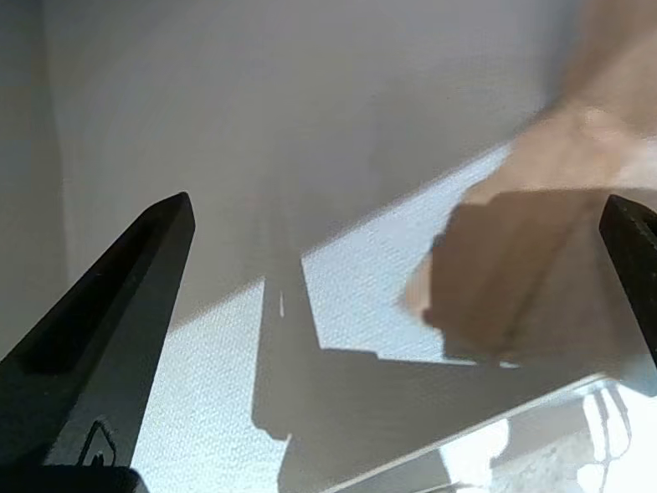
the spot at (305, 21) depth value (millimeters): 230
measured depth of the spot at (573, 2) (millimeters): 180
Euclidean the spot at (51, 97)–the spot at (568, 207) (millimeters): 260
the spot at (573, 2) distance from the spot at (123, 100) (millimeters): 200
